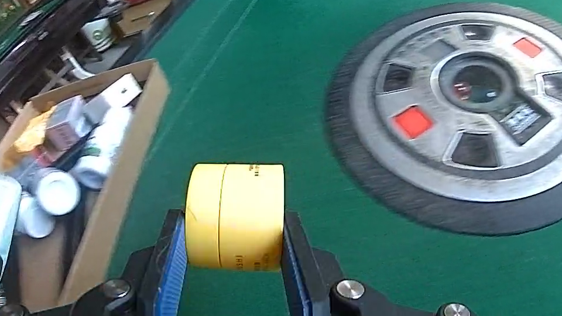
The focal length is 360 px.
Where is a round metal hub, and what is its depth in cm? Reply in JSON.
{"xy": [462, 109], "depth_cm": 20.5}
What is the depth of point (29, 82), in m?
1.514
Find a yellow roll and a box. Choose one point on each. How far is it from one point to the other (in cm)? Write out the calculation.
Yellow roll: pixel (235, 212), depth ≈ 11.1 cm
Box: pixel (39, 257), depth ≈ 26.5 cm
Difference in the image plane ≈ 18.7 cm
Depth difference = 26.5 - 11.1 = 15.4 cm
Straight-line distance = sqrt(difference in the image plane^2 + depth difference^2) = sqrt(18.7^2 + 15.4^2) = 24.2 cm
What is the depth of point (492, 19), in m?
0.246
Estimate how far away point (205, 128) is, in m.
0.313
